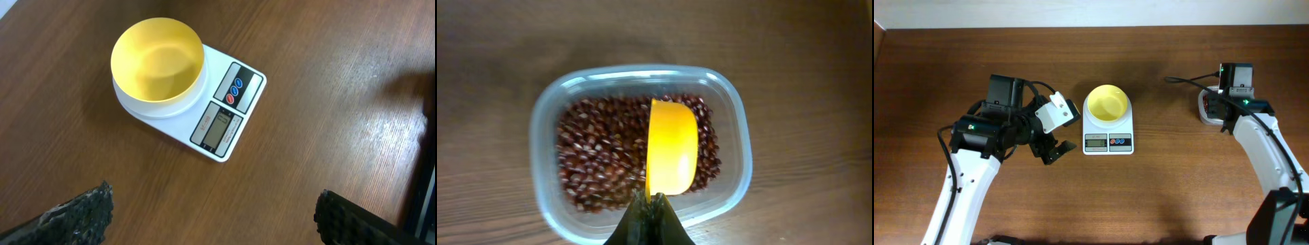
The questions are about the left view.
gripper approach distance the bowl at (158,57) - 0.27 m
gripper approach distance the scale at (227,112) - 0.23 m
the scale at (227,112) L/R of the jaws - Right
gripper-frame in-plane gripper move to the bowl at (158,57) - Left: 0.09 m, up: 0.01 m
